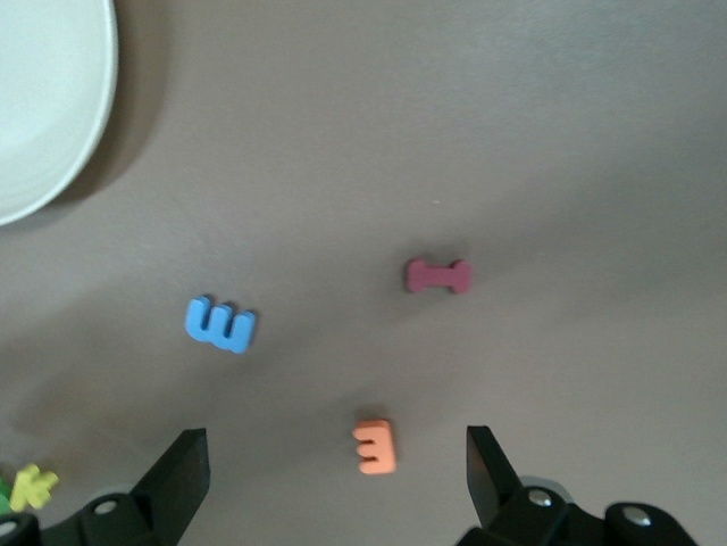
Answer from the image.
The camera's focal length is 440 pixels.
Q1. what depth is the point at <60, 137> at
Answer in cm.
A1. 22.9 centimeters

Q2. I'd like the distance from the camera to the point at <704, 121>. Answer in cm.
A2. 20.7 centimeters

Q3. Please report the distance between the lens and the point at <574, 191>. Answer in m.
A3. 0.220 meters

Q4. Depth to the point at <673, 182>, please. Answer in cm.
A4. 21.5 centimeters

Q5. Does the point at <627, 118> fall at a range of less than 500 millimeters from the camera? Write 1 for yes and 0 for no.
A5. 1

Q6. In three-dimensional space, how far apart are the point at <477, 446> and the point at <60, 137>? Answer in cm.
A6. 25.1 centimeters

